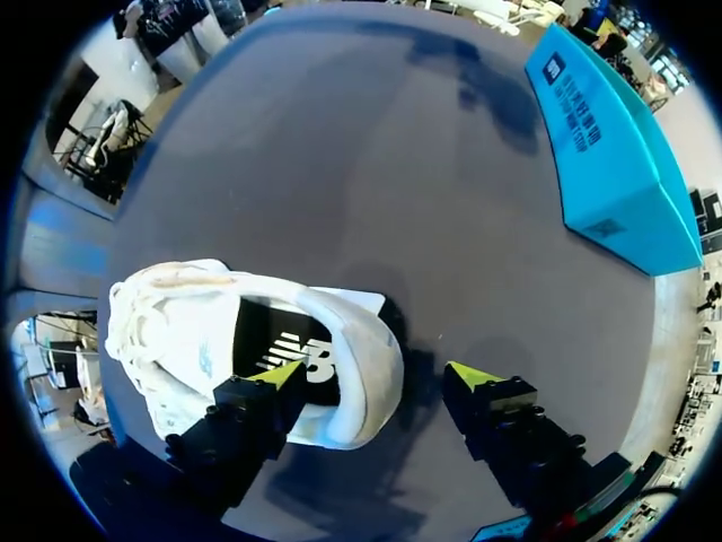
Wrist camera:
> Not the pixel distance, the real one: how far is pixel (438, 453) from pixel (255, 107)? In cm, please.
Around 43.8 centimeters
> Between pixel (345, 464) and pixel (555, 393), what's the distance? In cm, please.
Around 23.1 centimeters
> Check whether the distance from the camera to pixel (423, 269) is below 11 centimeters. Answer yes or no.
No
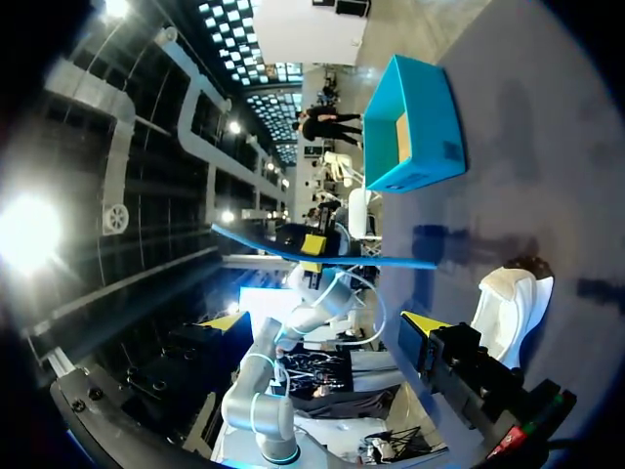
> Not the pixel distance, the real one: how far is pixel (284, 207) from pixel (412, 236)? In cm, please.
Around 708.6 centimeters
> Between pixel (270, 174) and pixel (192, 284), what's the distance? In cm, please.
Around 480.8 centimeters
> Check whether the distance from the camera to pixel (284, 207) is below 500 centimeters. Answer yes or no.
No
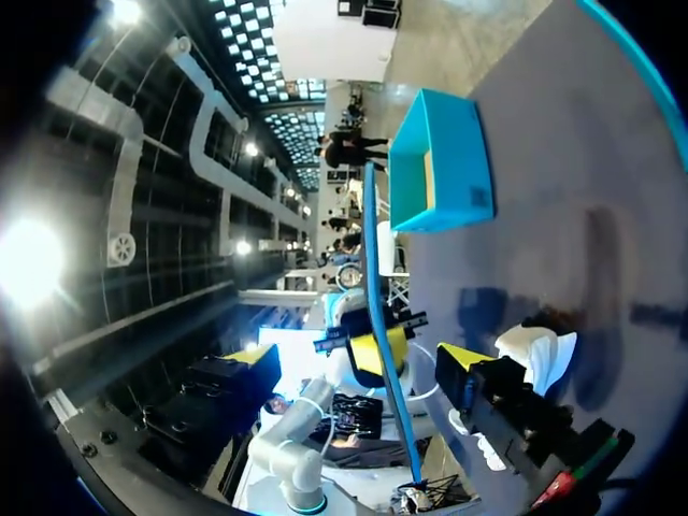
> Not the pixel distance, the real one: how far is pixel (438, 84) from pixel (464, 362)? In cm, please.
Around 292.5 centimeters
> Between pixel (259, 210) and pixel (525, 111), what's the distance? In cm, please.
Around 789.0 centimeters
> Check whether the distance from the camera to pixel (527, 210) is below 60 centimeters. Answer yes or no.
Yes
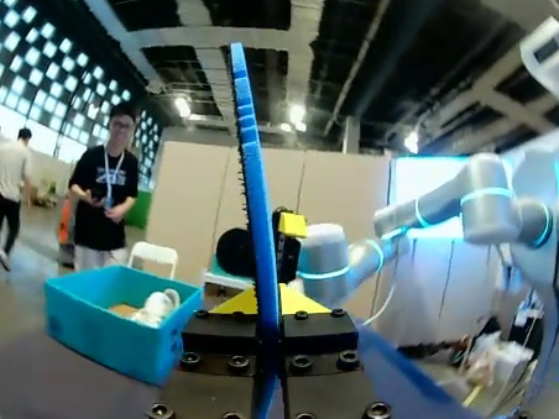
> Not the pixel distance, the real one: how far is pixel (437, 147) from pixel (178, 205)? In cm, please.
Around 665.6 centimeters
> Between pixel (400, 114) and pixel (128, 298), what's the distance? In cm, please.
Around 703.2 centimeters
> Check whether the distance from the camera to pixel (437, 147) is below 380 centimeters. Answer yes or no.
No
